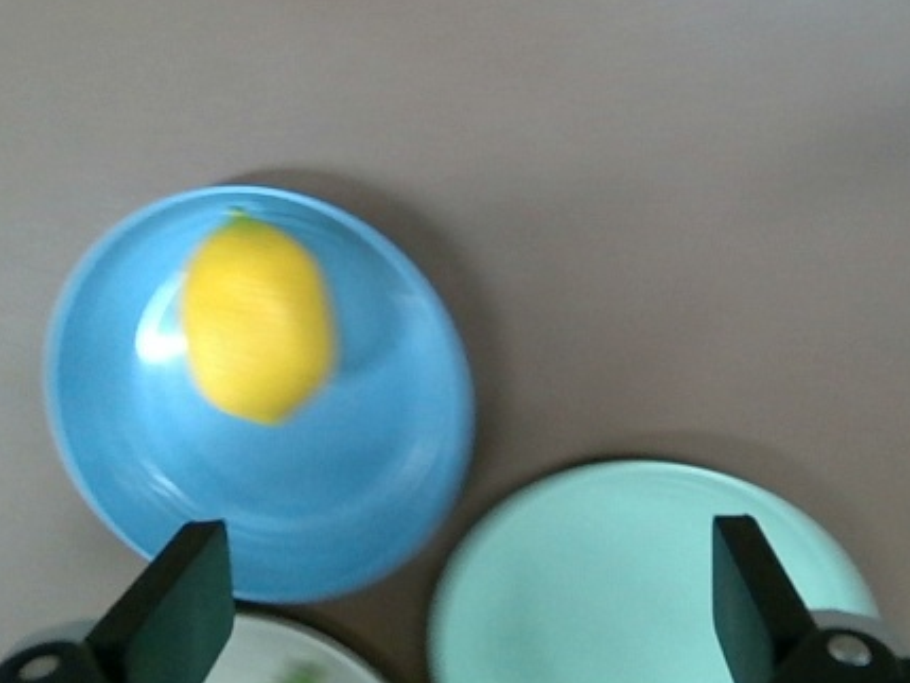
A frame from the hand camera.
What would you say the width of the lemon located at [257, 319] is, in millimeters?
Roughly 73 mm

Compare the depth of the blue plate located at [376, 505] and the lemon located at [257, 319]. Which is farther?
The blue plate

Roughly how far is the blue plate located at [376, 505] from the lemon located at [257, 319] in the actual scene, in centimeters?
Roughly 11.8 cm

